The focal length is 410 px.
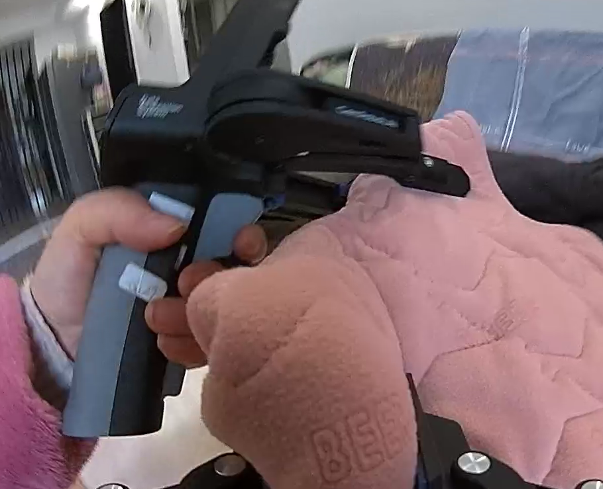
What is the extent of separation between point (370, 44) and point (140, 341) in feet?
4.991

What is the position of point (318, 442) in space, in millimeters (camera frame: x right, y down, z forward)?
(2, 37, 70)

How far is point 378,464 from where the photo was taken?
0.070 m

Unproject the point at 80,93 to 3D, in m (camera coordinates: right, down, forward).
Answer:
(-2.335, -1.602, 3.598)

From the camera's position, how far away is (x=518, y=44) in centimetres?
100.1

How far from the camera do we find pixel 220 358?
0.074 meters

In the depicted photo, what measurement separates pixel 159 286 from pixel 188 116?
0.210 ft

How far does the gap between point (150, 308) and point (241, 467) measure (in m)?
0.081

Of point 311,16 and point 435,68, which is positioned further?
point 311,16

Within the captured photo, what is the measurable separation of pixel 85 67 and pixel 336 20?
319.8 centimetres

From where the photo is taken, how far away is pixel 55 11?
332.4 centimetres

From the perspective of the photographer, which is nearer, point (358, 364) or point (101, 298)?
point (358, 364)

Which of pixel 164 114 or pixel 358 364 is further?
pixel 164 114

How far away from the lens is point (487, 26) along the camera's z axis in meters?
1.144

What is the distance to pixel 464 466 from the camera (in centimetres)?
7.2

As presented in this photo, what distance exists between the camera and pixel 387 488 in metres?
0.070

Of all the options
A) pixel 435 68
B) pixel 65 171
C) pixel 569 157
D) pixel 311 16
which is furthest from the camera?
pixel 65 171

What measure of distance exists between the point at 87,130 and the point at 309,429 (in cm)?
448.6

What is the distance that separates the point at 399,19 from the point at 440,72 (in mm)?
410

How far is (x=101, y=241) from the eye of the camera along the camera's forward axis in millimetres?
147

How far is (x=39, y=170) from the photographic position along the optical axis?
377.2 cm

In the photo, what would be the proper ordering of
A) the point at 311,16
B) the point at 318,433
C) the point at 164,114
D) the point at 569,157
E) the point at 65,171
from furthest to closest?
the point at 65,171, the point at 311,16, the point at 569,157, the point at 164,114, the point at 318,433

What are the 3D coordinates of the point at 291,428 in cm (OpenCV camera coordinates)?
(-0.3, 3.4, 7.1)
